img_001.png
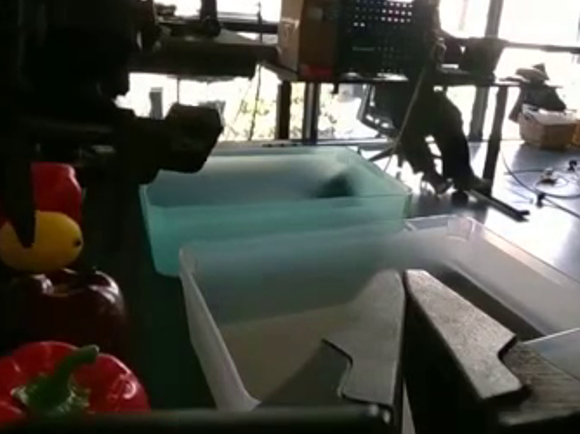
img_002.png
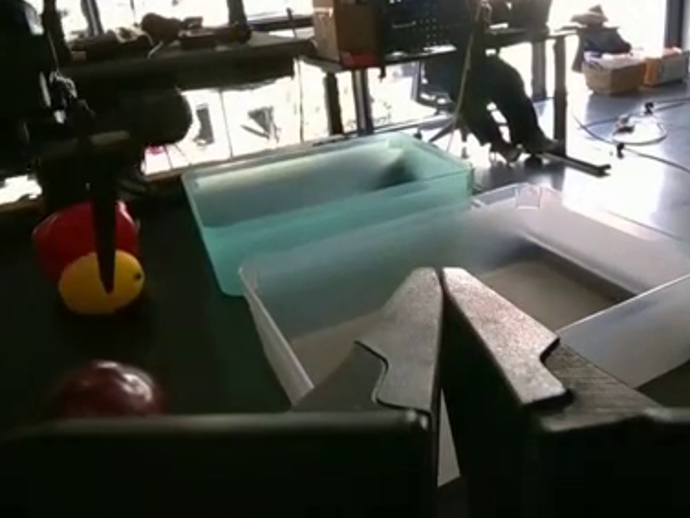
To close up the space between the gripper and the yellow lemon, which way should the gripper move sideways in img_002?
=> Left.
